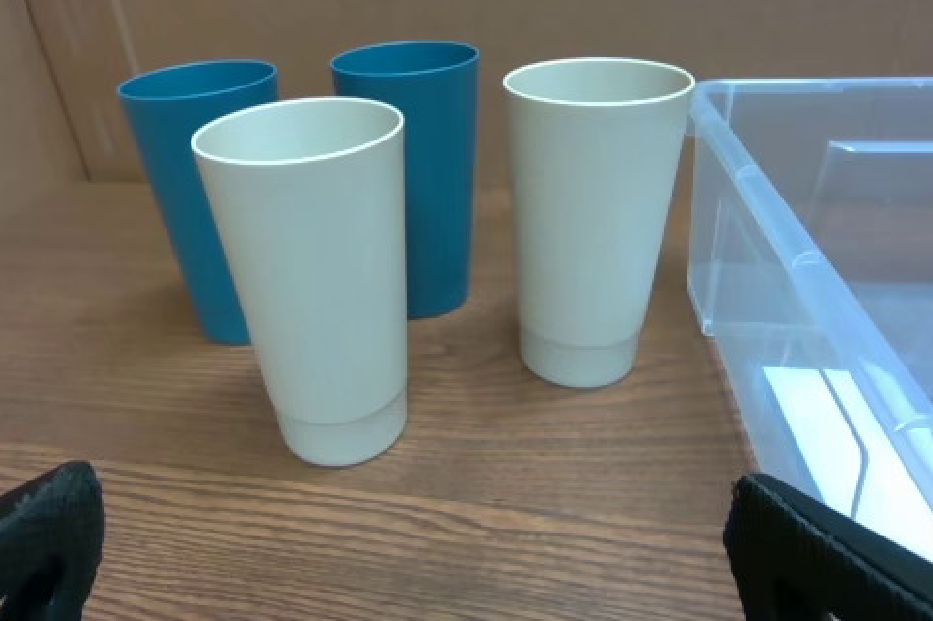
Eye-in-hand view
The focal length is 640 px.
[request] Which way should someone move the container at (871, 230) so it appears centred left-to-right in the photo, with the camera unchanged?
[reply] left
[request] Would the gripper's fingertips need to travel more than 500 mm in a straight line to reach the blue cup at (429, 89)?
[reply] no
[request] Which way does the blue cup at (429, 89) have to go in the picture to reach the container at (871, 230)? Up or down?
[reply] down
